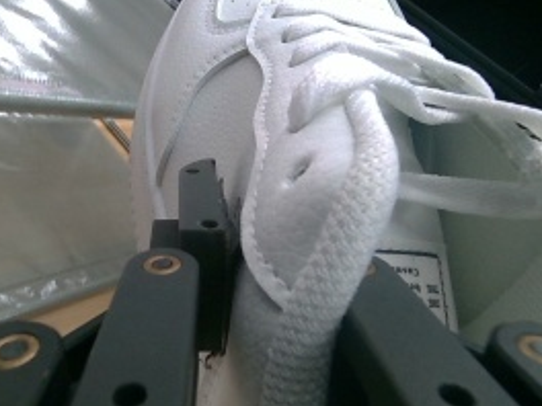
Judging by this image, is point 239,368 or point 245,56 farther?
point 245,56

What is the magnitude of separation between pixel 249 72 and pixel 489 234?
3.03 inches

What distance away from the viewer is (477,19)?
131.4cm

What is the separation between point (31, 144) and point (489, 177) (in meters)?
0.474

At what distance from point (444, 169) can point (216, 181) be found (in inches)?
2.84

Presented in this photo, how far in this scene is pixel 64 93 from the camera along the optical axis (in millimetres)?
575

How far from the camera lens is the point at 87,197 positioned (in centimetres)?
46.2

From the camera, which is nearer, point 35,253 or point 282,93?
point 282,93

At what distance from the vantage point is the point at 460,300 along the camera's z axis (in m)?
0.141

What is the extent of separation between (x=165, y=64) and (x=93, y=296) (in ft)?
0.914

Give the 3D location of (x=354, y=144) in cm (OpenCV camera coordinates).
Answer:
(1.5, -1.1, 8.6)

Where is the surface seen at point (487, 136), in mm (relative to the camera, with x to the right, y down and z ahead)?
(53, -17, 119)

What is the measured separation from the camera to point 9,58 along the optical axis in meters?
0.547

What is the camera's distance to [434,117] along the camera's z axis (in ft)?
0.375

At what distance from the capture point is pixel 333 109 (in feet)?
0.312

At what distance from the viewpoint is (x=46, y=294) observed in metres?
0.341

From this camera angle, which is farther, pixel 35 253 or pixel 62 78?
pixel 62 78

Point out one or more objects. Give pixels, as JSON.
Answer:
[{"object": "laces", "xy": [323, 91]}]
